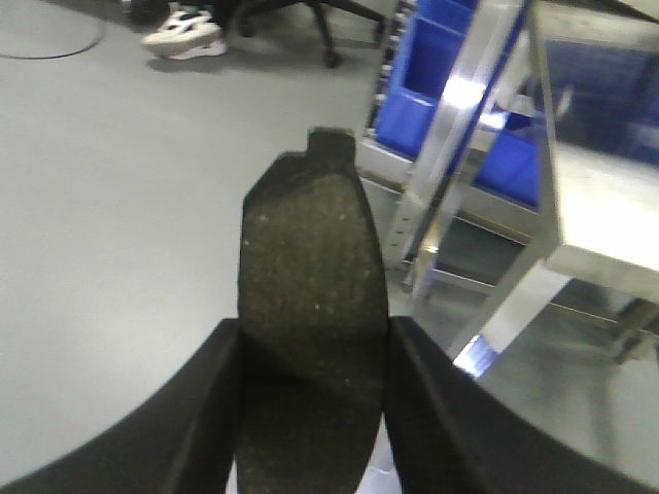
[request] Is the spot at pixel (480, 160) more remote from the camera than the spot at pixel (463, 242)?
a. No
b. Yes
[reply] a. No
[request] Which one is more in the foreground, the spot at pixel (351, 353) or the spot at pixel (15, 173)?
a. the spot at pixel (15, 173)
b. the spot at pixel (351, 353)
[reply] b. the spot at pixel (351, 353)
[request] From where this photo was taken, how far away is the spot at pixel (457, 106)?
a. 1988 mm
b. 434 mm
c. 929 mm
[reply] c. 929 mm
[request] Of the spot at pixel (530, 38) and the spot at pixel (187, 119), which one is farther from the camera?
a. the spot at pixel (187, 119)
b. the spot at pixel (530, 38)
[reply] a. the spot at pixel (187, 119)
